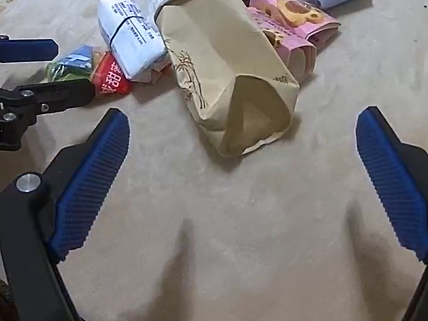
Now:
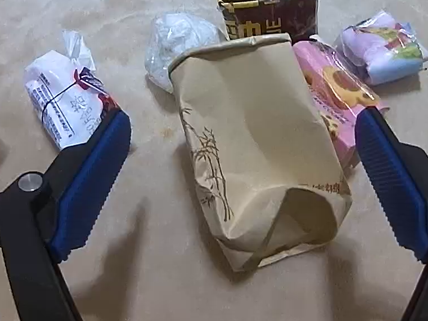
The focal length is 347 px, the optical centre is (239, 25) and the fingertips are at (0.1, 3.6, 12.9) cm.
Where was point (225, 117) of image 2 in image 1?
[195, 42]
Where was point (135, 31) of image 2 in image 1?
[140, 6]
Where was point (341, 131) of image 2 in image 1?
[286, 40]
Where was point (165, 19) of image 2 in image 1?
out of view
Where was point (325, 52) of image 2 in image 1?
out of view
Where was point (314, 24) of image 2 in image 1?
out of view
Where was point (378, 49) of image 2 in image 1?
out of view
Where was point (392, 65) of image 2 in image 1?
out of view
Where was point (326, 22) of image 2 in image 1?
out of view
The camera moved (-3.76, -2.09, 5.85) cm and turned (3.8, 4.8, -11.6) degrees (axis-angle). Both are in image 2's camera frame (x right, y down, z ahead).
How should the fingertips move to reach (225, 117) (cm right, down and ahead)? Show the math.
In image 1: (195, 42)
Lens distortion: small
Corrected for the turn = (195, 42) rotated by (-3.8, -4.8, 11.6) degrees = (160, 53)
Disparity in x = 160 − 225 = -65 px
Pixels from centre = 160 − 239 = -79 px
Depth = (focal length × move right − pixels from centre × move ahead) / disparity = (347 × (-3.76) − (-79) × 5.85) / (-65) = (-1304.72 − (-462.15)) / (-65) = -842.57 / (-65) = 13.0 cm
Right of the camera = (x − centre x) × depth / focal length = (225 − 239) × 13.0 / 347 = -0.5 cm
Down from the camera = (y − centre y) × depth / focal length = (117 − 25) × 13.0 / 347 = 3.4 cm
From the fingertips = (right, down, depth) − fingertips = (-0.5, 3.4, 13.0) − (0.1, 3.6, 12.9) = (-0.6, -0.2, 0.1) cm
Between the fingers? yes
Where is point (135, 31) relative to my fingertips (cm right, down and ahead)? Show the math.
In image 1: (140, 6)
Lens distortion: small
Corrected for the turn = (140, 6) rotated by (-3.8, -4.8, 11.6) degrees = (112, 6)
Disparity in y = 6 − 31 = -25 px
Pixels from centre = 6 − 25 = -19 px
Depth = (focal length × move down − pixels from centre × move ahead) / disparity = (347 × (-2.09) − (-19) × 5.85) / (-25) = (-725.23 − (-111.15)) / (-25) = -614.08 / (-25) = 24.6 cm
Right of the camera ≈ -7.7 cm
Down from the camera ≈ 0.4 cm
From the fingertips = (right, down, depth) − fingertips = (-7.7, 0.4, 24.6) − (0.1, 3.6, 12.9) = (-7.8, -3.2, 11.7) cm
Between the fingers? no
